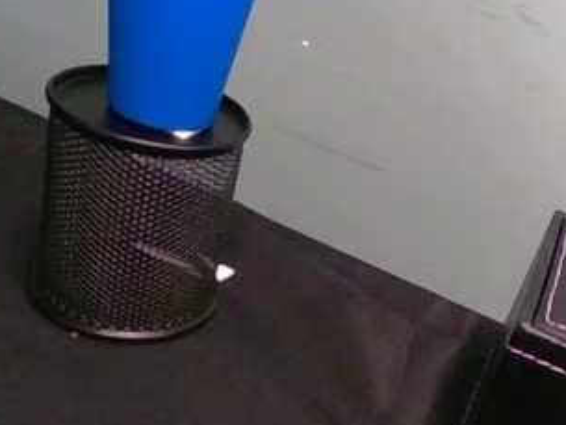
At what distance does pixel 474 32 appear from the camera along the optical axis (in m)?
0.63

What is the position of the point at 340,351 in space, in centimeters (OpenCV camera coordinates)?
(2.9, 6.9, 36.0)

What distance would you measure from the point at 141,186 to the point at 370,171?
44.9 cm

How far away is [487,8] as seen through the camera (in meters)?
0.62

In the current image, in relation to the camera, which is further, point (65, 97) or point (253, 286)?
point (253, 286)

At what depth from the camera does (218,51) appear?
0.29 meters

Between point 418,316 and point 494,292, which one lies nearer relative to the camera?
point 418,316

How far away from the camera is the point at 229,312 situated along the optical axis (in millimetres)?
370

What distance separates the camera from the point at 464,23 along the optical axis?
0.63 m

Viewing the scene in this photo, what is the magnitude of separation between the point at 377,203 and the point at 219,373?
431 mm

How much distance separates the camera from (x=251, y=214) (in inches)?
18.40

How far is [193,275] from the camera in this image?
336mm

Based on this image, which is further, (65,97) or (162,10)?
(65,97)

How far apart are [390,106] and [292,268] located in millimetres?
318

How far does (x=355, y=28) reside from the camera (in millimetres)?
685

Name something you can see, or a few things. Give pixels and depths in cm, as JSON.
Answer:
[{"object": "wall", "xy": [336, 19], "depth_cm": 69.0}]

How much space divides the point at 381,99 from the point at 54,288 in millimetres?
431

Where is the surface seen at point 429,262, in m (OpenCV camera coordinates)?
(0.148, 0.051, 0.725)
